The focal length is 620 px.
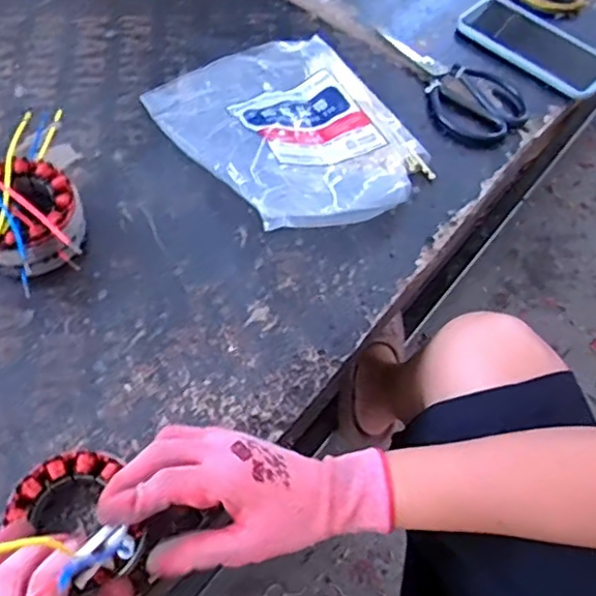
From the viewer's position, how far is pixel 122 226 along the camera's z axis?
0.537 metres

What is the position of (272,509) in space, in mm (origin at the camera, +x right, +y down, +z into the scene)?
(-15, 123, 362)

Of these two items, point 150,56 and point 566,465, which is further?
point 150,56

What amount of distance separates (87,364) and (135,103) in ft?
0.927

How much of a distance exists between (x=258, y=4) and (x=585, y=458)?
0.591 meters

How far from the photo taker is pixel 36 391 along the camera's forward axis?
452mm

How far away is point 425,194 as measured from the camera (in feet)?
1.905

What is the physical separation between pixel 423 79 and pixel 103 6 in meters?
0.358

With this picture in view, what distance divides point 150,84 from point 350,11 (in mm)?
254

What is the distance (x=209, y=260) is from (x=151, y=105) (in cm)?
19.4

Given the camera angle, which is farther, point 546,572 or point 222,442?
point 546,572

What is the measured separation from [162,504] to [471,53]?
57.6 cm

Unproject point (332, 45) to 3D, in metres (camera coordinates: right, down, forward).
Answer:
(0.037, -0.272, 0.674)

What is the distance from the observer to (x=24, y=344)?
46.8cm

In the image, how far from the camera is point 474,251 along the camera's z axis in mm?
1046

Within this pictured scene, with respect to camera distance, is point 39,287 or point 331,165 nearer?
point 39,287

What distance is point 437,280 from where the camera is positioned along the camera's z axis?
1034mm

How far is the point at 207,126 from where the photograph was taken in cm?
57.2

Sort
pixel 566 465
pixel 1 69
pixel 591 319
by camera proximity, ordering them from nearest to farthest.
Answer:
pixel 566 465 < pixel 1 69 < pixel 591 319

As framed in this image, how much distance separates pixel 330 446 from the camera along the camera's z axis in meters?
0.868

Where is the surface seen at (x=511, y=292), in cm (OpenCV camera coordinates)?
(40.4, -1.1, 119.1)

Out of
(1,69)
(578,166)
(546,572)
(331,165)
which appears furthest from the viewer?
(578,166)

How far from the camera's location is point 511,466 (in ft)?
1.223
